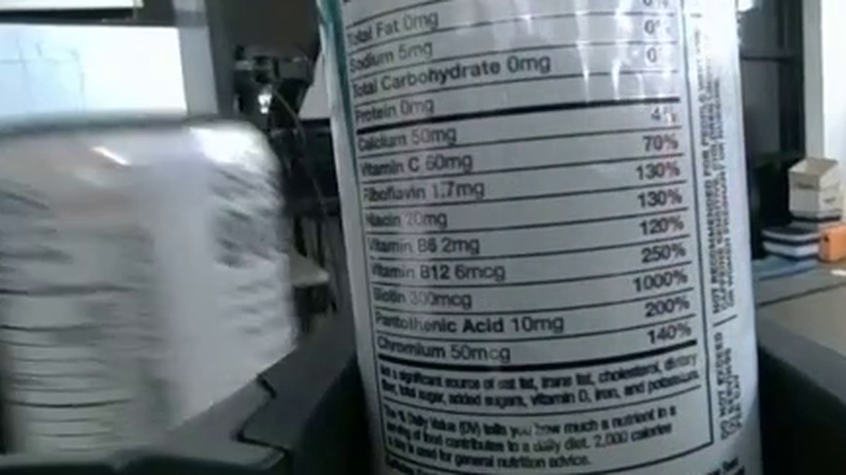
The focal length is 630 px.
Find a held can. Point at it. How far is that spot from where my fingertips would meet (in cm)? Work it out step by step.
Where the fingertips would meet: pixel (567, 322), depth ≈ 10.9 cm
Held can: pixel (534, 215), depth ≈ 6.1 cm
Ahead = object depth - fingertip depth = 6.1 - 10.9 = -4.8 cm
Right of the fingertips ≈ -0.8 cm
Down from the fingertips ≈ -1.8 cm
Straight-line distance = √(ahead² + right² + down²) = √((-4.8)² + (-0.8)² + (-1.8)²) = 5.2 cm
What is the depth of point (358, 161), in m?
0.068
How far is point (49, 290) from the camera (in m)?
0.116
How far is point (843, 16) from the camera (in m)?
4.578
